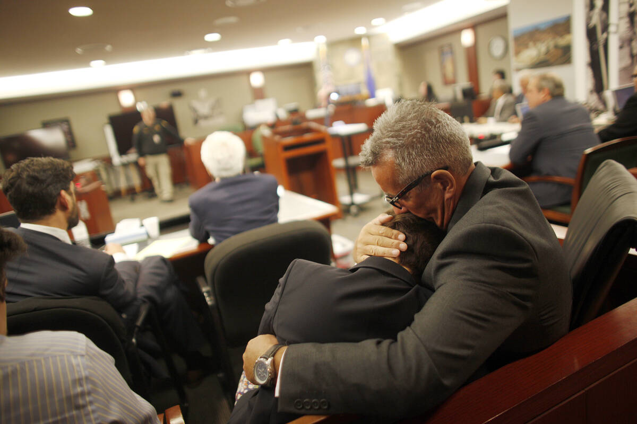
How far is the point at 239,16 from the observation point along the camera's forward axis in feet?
17.5

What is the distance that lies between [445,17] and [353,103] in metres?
2.80

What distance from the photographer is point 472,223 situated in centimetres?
82

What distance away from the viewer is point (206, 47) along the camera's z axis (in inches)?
300

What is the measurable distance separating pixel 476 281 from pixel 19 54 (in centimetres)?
692

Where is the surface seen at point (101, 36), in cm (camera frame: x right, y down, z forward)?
(-283, -229, 513)

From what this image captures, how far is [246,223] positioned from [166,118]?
856 cm

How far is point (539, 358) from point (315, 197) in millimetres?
4140

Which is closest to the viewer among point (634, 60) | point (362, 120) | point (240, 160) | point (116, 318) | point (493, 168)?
point (493, 168)

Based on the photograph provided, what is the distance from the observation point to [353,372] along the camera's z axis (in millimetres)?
737

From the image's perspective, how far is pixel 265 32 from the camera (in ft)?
22.7

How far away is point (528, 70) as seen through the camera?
229 inches

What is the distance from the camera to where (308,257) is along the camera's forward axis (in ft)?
5.32

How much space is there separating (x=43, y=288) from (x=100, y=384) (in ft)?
2.85

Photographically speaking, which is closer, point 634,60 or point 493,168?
point 493,168

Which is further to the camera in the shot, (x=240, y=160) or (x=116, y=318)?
(x=240, y=160)

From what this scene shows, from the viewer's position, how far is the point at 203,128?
10359 mm

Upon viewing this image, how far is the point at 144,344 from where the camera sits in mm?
1845

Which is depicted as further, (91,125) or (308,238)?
(91,125)

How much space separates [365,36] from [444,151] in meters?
10.2

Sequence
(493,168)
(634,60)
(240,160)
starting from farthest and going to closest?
(634,60), (240,160), (493,168)

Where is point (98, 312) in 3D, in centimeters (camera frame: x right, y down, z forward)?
(-75, 34, 133)

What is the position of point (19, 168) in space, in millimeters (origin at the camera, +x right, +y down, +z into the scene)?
(-1222, -179, 1605)
